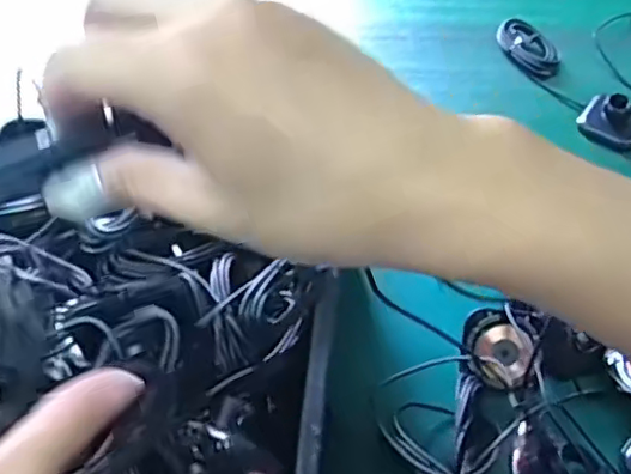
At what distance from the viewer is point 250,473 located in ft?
1.243

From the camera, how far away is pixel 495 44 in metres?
0.700

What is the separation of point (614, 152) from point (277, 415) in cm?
38.9

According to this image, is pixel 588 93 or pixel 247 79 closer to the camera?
pixel 247 79

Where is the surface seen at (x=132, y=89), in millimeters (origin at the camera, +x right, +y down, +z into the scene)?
(-46, -38, 190)

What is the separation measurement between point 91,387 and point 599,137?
53.8 centimetres

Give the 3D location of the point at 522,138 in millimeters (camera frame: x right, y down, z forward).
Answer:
(63, -30, 208)

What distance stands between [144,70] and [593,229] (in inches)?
5.06

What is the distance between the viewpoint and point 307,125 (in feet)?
0.612

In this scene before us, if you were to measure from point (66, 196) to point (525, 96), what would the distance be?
0.535 metres

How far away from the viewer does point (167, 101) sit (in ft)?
0.610

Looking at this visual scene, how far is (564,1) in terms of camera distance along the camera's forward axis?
27.84 inches

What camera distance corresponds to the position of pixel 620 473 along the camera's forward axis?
0.455 metres

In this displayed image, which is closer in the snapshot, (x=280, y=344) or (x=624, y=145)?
(x=280, y=344)

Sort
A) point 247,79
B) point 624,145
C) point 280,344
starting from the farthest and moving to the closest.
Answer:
point 624,145 → point 280,344 → point 247,79

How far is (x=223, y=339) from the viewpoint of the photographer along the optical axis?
16.59 inches

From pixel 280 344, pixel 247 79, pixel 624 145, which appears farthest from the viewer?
pixel 624 145

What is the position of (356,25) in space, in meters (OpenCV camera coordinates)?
(0.043, -0.222, 0.734)

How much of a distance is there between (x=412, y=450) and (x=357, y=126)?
317mm

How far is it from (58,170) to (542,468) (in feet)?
1.218

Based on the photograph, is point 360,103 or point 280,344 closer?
point 360,103

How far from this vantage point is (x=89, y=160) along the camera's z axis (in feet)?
0.733

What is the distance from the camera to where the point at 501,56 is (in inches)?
27.30
